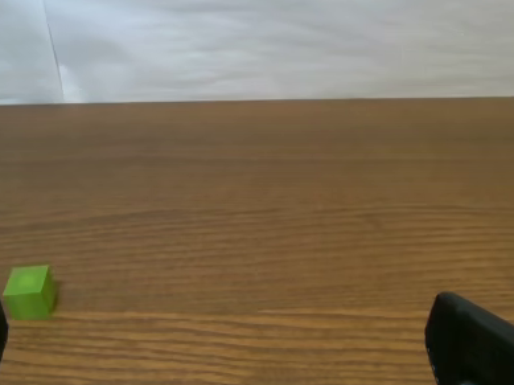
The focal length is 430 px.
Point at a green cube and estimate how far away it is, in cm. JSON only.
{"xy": [32, 287], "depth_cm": 29.8}
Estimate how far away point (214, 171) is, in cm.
47.6
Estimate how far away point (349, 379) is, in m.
0.265
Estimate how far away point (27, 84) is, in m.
0.632
